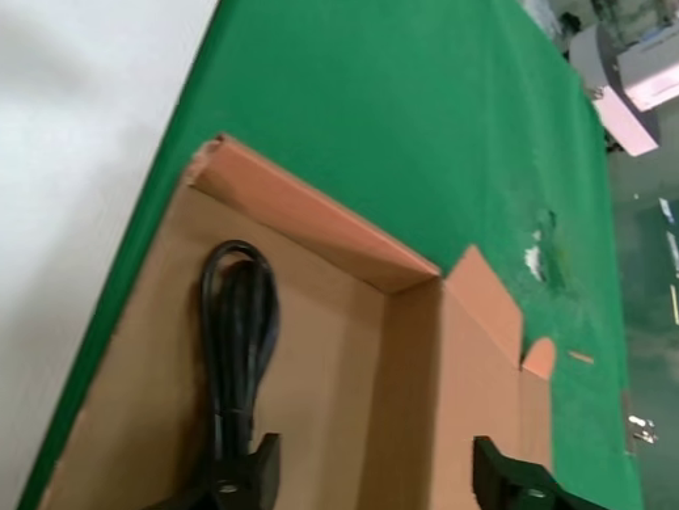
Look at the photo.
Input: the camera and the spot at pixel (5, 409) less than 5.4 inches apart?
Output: no
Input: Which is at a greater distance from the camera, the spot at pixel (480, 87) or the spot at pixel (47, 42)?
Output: the spot at pixel (480, 87)
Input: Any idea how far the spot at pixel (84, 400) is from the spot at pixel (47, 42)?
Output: 7.3 inches
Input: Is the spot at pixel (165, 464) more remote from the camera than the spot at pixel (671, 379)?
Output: no
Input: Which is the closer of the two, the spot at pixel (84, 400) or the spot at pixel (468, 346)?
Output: the spot at pixel (84, 400)
